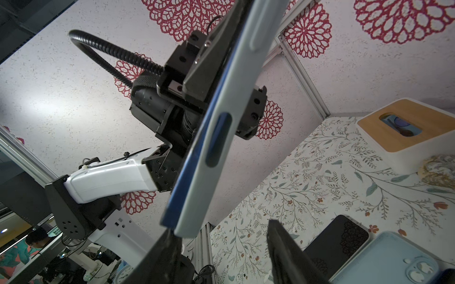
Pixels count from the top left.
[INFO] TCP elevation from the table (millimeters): 313
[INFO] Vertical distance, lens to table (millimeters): 370
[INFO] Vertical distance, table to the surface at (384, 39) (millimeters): 200
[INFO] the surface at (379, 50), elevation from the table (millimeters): 179
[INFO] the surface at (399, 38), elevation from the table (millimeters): 190
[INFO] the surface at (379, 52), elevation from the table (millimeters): 174
